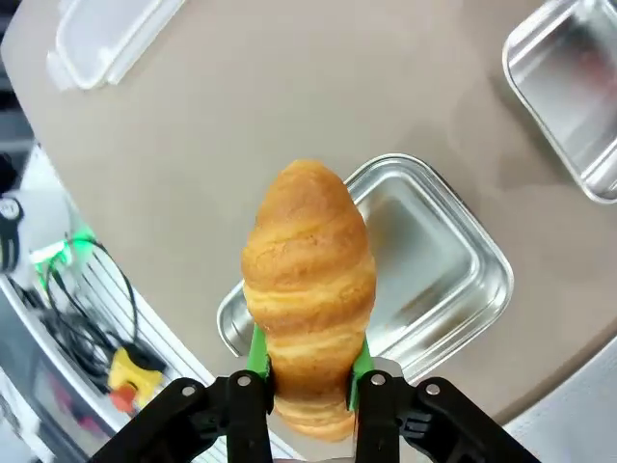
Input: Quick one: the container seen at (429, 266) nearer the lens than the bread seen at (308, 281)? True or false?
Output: false
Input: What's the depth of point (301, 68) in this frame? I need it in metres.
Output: approximately 0.241 metres
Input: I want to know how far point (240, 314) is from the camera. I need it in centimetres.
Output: approximately 25.8 centimetres
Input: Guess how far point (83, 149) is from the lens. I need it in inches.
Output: approximately 12.0 inches
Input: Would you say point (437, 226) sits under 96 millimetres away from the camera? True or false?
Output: false
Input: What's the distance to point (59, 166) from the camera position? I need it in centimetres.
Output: approximately 31.9 centimetres
